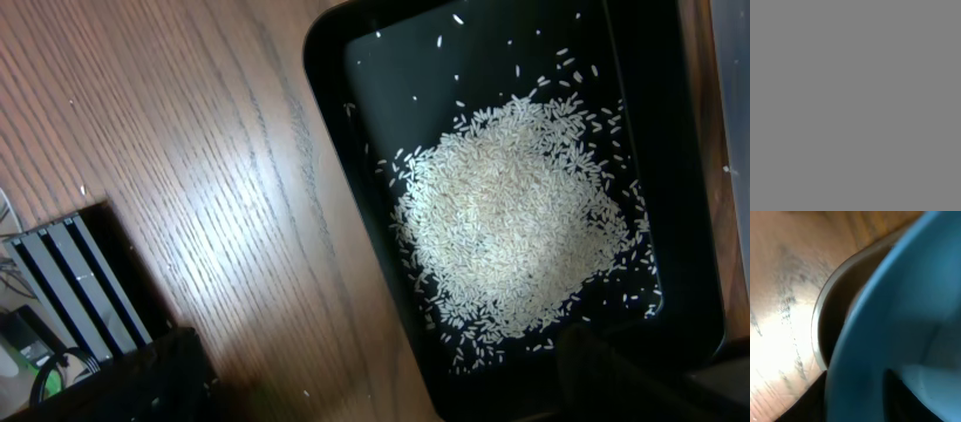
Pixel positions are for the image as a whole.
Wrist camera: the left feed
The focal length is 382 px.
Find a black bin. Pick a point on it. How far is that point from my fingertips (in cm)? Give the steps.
Where the fingertips would meet: at (373, 346), depth: about 9.5 cm
Black bin: at (365, 176), depth: about 24.7 cm
Forward = object depth - fingertip depth = 24.7 - 9.5 = 15.2 cm
Right of the fingertips: about -0.7 cm
Down from the fingertips: about -5.7 cm
Total distance = sqrt(forward^2 + right^2 + down^2) = sqrt(15.2^2 + (-0.7)^2 + (-5.7)^2) = 16.2 cm
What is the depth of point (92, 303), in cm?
25.9
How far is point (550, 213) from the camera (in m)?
0.251
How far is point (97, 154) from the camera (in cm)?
25.2
